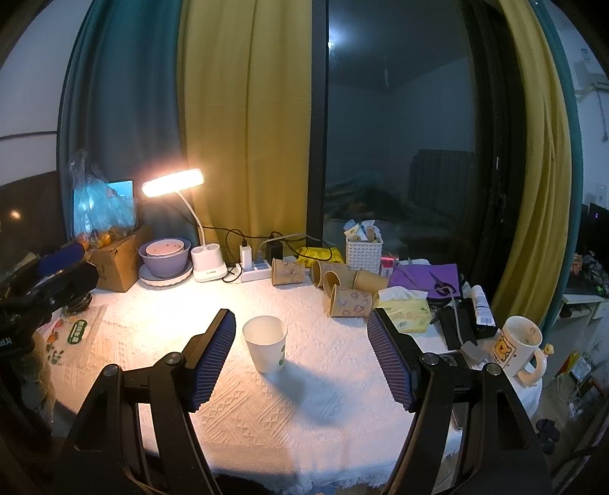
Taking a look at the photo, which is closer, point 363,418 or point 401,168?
point 363,418

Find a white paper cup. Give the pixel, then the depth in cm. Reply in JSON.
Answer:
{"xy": [265, 348], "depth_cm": 31.7}

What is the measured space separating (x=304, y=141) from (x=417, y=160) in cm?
51.1

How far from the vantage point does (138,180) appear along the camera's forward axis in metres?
0.604

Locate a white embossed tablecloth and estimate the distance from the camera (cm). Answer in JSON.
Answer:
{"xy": [304, 411], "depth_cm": 28.4}

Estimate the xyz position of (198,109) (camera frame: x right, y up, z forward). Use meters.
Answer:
(-0.275, 0.367, 0.491)

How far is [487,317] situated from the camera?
1.239ft

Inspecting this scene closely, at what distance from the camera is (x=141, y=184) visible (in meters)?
0.612

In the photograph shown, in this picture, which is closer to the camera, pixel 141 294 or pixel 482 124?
pixel 141 294

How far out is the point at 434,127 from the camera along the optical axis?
0.792 meters

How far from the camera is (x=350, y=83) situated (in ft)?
2.097

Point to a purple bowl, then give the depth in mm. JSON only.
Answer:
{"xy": [164, 259], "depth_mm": 555}

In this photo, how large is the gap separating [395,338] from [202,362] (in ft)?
0.249

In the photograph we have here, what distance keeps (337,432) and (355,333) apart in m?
0.226

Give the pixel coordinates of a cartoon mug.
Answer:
(517,344)

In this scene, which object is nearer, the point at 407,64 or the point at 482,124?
the point at 407,64

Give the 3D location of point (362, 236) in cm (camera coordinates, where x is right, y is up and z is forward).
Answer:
(16.7, 3.6, 64.2)

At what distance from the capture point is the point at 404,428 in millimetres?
237

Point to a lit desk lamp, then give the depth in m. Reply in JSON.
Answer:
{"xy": [173, 182], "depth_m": 0.457}

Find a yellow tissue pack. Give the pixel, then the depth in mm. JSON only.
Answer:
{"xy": [405, 308], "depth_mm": 433}

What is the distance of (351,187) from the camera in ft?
2.478

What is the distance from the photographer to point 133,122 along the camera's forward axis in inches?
20.11
